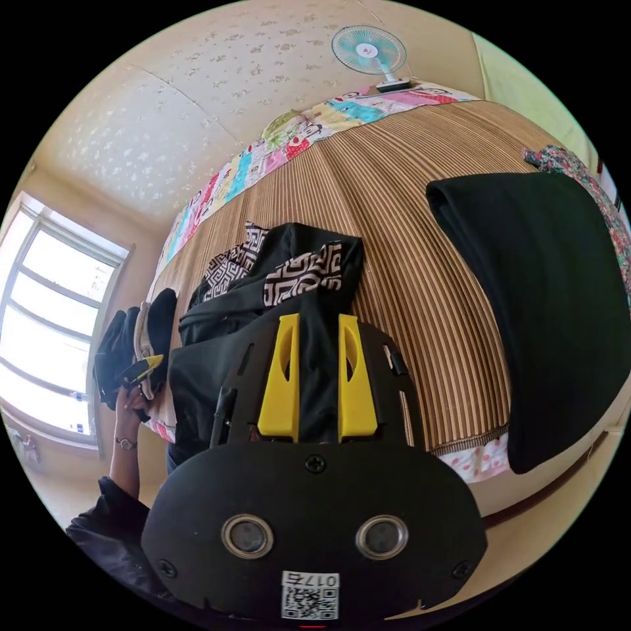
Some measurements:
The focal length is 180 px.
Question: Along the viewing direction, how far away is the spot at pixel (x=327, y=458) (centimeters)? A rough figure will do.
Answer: That's 5 centimeters.

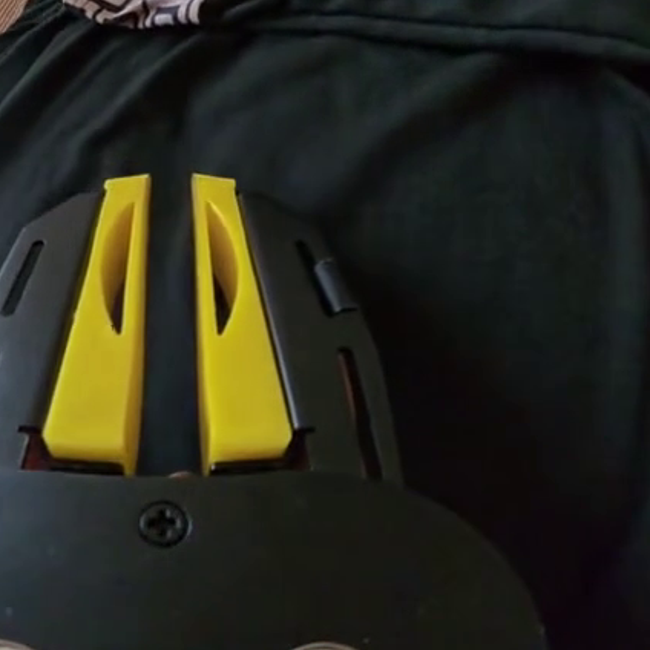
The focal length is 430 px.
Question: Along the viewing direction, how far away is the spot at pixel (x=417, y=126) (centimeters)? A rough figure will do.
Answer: That's 15 centimeters.

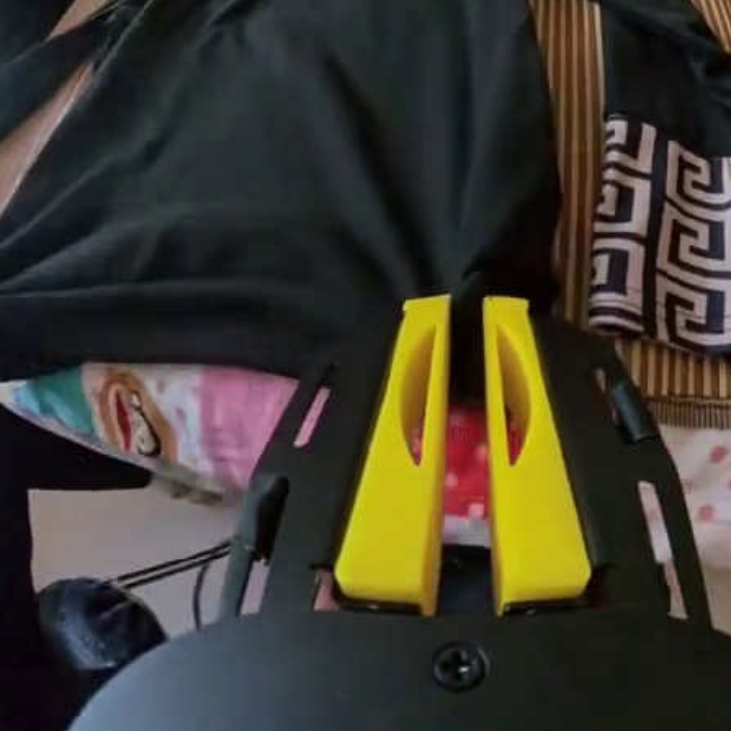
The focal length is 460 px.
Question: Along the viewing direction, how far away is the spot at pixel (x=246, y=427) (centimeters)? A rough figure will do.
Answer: That's 22 centimeters.

